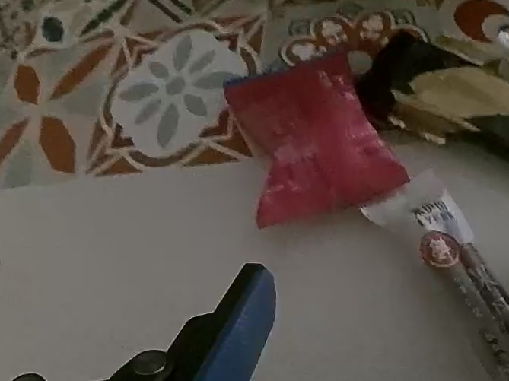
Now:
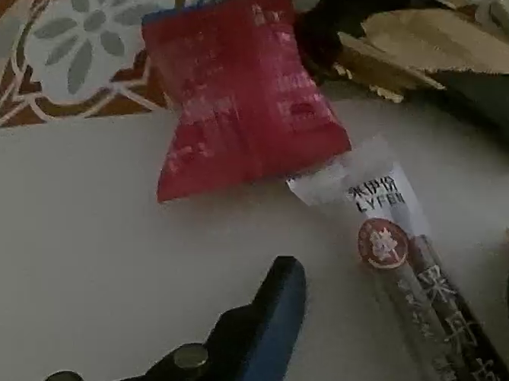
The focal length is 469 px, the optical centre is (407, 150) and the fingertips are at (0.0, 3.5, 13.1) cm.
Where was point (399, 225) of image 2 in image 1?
[451, 235]
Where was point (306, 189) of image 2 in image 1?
[376, 213]
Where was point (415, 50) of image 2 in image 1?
[453, 101]
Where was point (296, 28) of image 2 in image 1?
[357, 89]
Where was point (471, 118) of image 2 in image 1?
[501, 151]
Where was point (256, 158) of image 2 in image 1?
[336, 191]
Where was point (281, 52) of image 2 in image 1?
[349, 108]
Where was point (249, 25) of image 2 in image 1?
[319, 88]
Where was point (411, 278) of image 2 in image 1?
[463, 274]
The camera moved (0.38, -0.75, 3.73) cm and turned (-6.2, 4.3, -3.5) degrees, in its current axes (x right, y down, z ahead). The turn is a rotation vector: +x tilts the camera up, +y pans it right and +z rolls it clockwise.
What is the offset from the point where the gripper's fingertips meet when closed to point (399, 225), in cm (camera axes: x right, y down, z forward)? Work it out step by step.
Same point in image 1: (451, 235)
Lens distortion: small
With the camera's turn undone = (451, 235) rotated by (6.2, -4.3, 3.5) degrees = (412, 185)
Parallax in y = 185 − 225 = -40 px
Pixels from centre = 185 − 150 = 35 px
Depth = (focal length × move down − pixels from centre × move ahead) ÷ parallax = (469 × (-0.75) − 35 × 3.73) ÷ (-40) = (-351.75 − 130.55) ÷ (-40) = -482.3 ÷ (-40) = 12.1 cm
Right of the camera = (x − centre x) × depth ÷ focal length = (399 − 407) × 12.1 ÷ 469 = -0.2 cm
Down from the camera = (y − centre y) × depth ÷ focal length = (225 − 150) × 12.1 ÷ 469 = 1.9 cm
Offset = (right, down, depth) − fingertips = (-0.2, 1.9, 12.1) − (0.0, 3.5, 13.1) = (-0.2, -1.6, -1.0) cm
Between the fingers? maybe
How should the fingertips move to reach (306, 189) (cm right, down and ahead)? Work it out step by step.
Same point in image 1: (376, 213)
Lens distortion: too large to triangulate
Depth by eye ≈ 12.8 cm
Right of the camera = (x − centre x) × depth ÷ focal length = (306 − 407) × 12.8 ÷ 469 = -2.8 cm
Down from the camera = (y − centre y) × depth ÷ focal length = (189 − 150) × 12.8 ÷ 469 = 1.1 cm
Offset = (right, down, depth) − fingertips = (-2.8, 1.1, 12.8) − (0.0, 3.5, 13.1) = (-2.8, -2.4, -0.3) cm
Between the fingers? no
